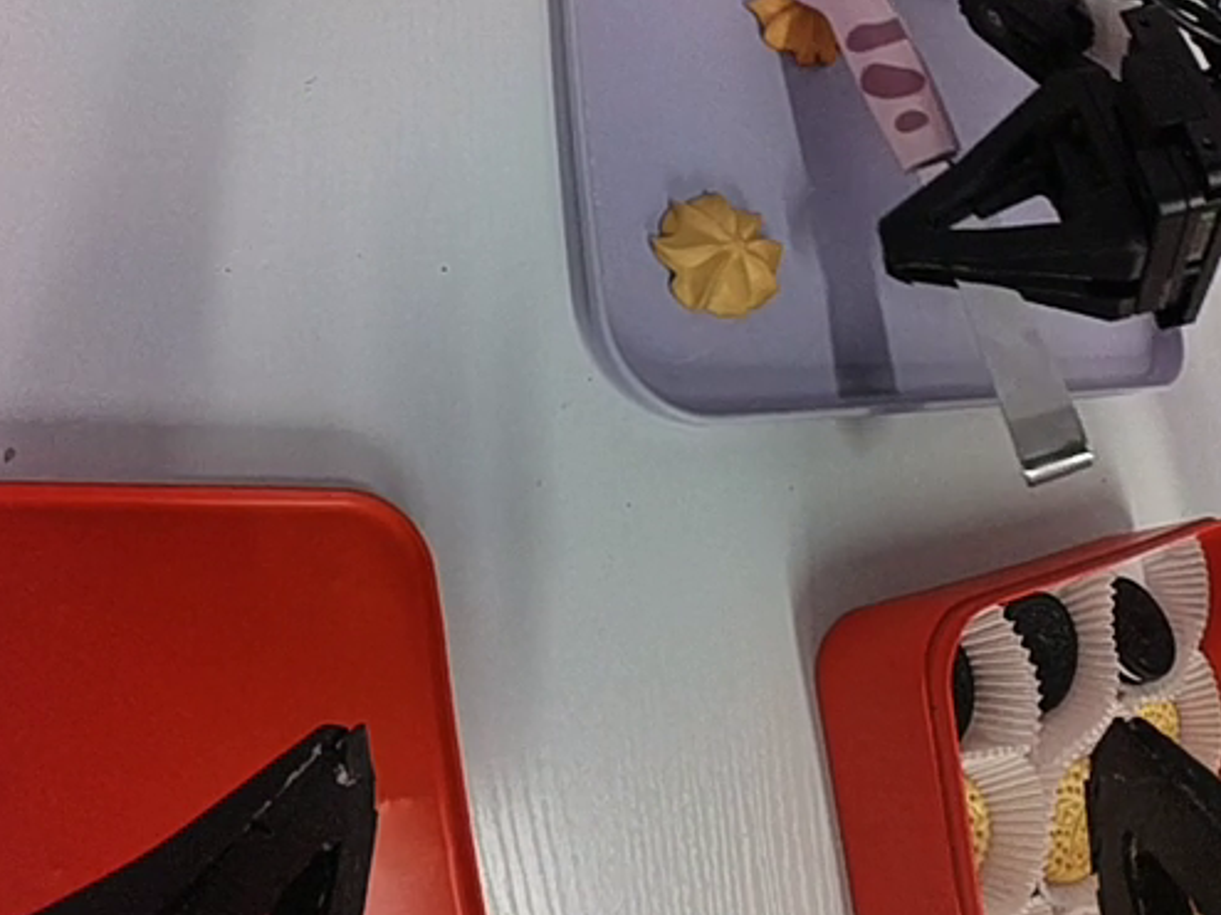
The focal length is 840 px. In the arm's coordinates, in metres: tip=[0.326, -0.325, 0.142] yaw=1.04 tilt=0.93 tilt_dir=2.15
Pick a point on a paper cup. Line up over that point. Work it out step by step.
Paper cup: pixel (1007, 713)
Spot straight below the gripper: (468, 706)
Offset right in the picture ~ 0.170 m
Offset up in the picture ~ -0.007 m
Picture right, in the arm's axes = (cos(yaw), sin(yaw)) = (cos(1.04), sin(1.04)) = (0.506, 0.862)
Picture up, in the arm's axes = (-sin(yaw), cos(yaw)) = (-0.862, 0.506)
Move = offset right * picture right + offset up * picture up = 0.170 * (0.506, 0.862) + (-0.007) * (-0.862, 0.506) = (0.092, 0.143) m
Target = tip + move = (0.326, -0.325) + (0.092, 0.143) = (0.418, -0.182) m
Distance to move = sqrt(0.092**2 + 0.143**2) = 0.170 m
Already lined up (within 0.02 m)? 0.170 >= 0.02, so no
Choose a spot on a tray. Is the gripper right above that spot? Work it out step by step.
Tray: pixel (675, 102)
Spot straight below the gripper: (468, 706)
Offset right in the picture ~ 0.051 m
Offset up in the picture ~ 0.202 m
Picture right, in the arm's axes = (cos(yaw), sin(yaw)) = (cos(1.04), sin(1.04)) = (0.506, 0.862)
Picture up, in the arm's axes = (-sin(yaw), cos(yaw)) = (-0.862, 0.506)
Move = offset right * picture right + offset up * picture up = 0.051 * (0.506, 0.862) + 0.202 * (-0.862, 0.506) = (-0.148, 0.146) m
Target = tip + move = (0.326, -0.325) + (-0.148, 0.146) = (0.178, -0.179) m
Distance to move = sqrt((-0.148)**2 + 0.146**2) = 0.208 m
Lined up (within 0.02 m)? 0.208 >= 0.02, so no
